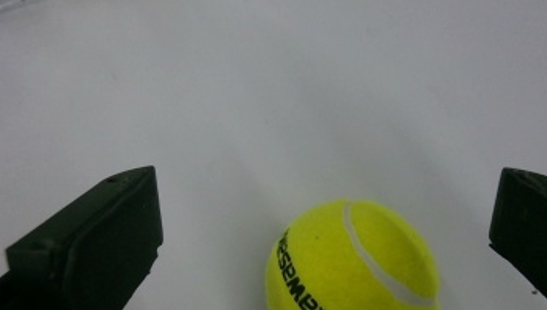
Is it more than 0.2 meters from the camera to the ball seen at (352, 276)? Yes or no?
no
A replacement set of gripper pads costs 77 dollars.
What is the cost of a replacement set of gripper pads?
A replacement set costs 77 dollars.
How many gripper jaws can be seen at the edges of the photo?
Two jaws.
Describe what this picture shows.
A yellow-green tennis ball with black lettering and a white seam sits on a plain pale surface, with dark gripper jaws at the left and right edges.
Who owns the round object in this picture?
I can't tell from the photo who owns it.
